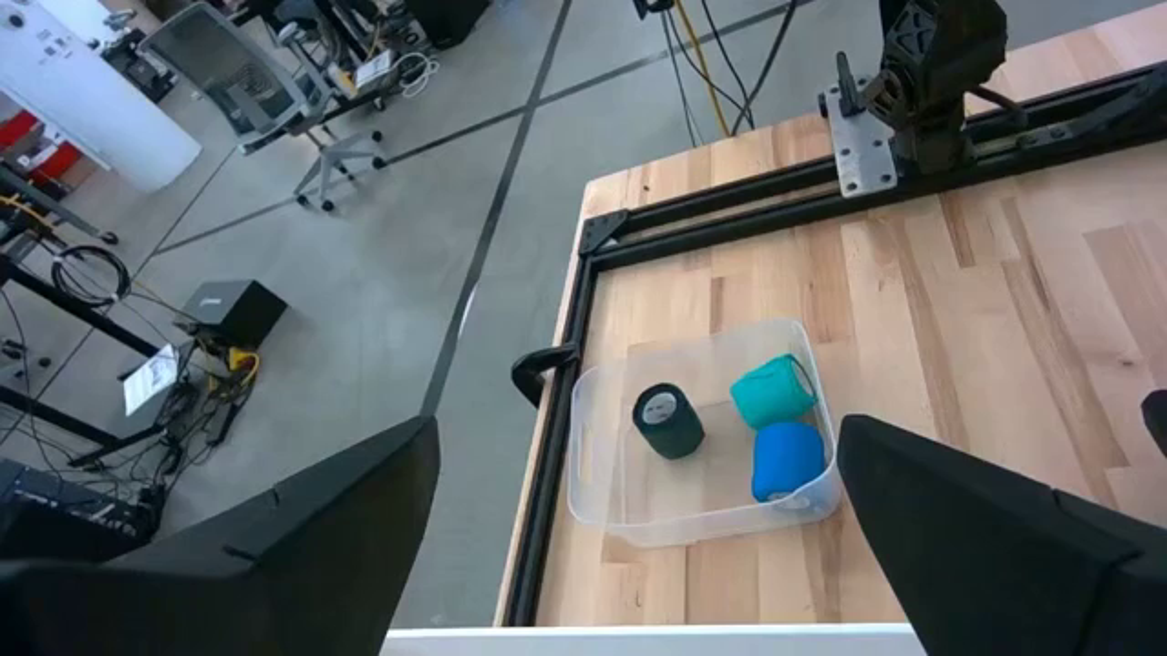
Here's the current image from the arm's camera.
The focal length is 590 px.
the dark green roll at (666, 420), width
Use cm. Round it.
~4 cm.
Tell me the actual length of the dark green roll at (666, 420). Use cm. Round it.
~6 cm.
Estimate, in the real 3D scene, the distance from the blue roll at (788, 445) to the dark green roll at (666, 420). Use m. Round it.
~0.09 m.
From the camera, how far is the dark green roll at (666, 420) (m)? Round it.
~0.47 m.
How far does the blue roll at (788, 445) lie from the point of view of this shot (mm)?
~429 mm.
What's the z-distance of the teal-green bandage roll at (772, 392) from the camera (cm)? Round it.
~45 cm.
